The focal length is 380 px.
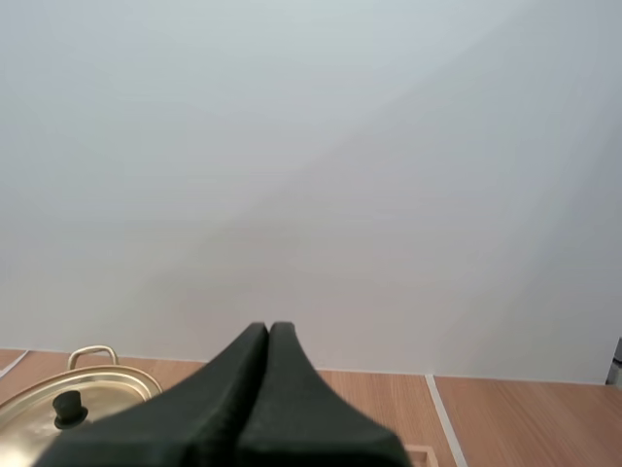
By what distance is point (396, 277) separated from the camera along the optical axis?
0.515 m

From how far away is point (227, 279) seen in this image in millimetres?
529

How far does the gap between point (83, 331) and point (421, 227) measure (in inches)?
20.58

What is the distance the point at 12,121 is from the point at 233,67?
29.0 centimetres

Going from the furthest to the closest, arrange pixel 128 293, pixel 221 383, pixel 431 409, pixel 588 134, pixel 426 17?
pixel 128 293 → pixel 431 409 → pixel 588 134 → pixel 426 17 → pixel 221 383

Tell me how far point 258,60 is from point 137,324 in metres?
0.410

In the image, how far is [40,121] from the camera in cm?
46.5

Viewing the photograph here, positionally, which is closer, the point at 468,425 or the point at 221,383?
the point at 221,383

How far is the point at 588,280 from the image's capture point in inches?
19.77

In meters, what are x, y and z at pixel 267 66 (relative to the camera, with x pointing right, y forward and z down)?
(-0.053, 0.434, -0.198)

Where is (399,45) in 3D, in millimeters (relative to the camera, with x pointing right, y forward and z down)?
(97, 420, -215)

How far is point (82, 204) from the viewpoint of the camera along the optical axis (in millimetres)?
502

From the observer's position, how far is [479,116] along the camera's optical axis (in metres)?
0.442

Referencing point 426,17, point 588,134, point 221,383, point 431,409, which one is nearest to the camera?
point 221,383

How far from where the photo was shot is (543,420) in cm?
47.9

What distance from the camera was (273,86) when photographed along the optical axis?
0.441 m

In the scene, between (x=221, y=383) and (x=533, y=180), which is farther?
(x=533, y=180)

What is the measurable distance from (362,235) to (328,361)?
0.666 ft

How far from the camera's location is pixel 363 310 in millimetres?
534

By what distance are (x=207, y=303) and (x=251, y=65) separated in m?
0.323

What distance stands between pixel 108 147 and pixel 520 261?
21.87 inches

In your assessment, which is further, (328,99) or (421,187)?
(421,187)

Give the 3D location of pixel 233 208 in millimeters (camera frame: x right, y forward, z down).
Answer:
(-104, 494, -37)
